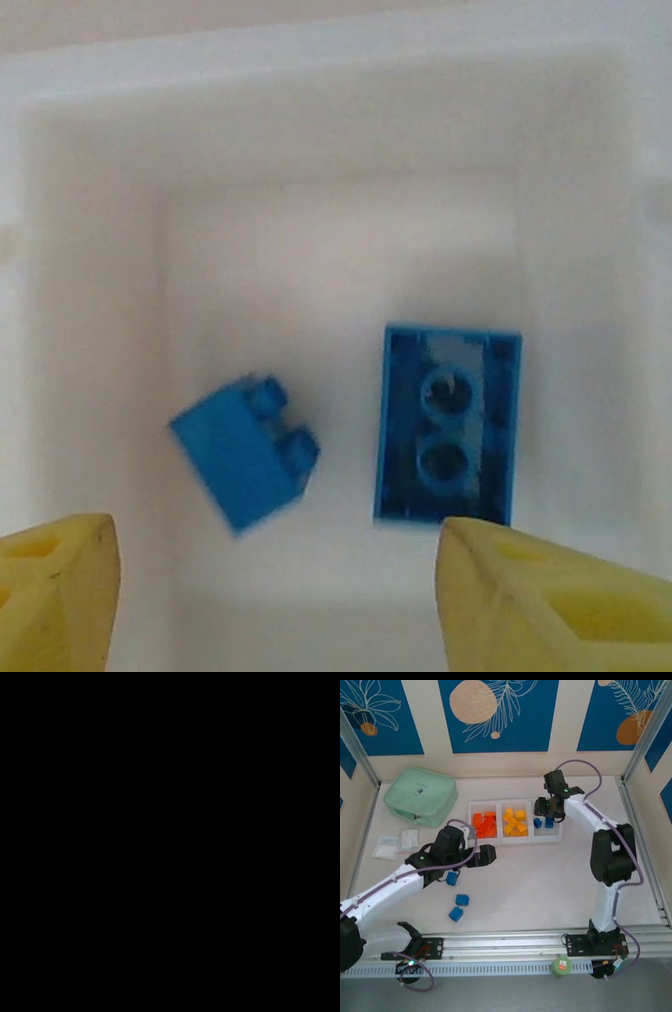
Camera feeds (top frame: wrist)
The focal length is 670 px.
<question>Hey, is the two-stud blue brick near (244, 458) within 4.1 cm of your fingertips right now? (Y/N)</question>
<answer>N</answer>
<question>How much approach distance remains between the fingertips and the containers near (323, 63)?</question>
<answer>5.1 cm</answer>
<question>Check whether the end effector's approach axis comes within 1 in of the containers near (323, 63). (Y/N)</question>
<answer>N</answer>
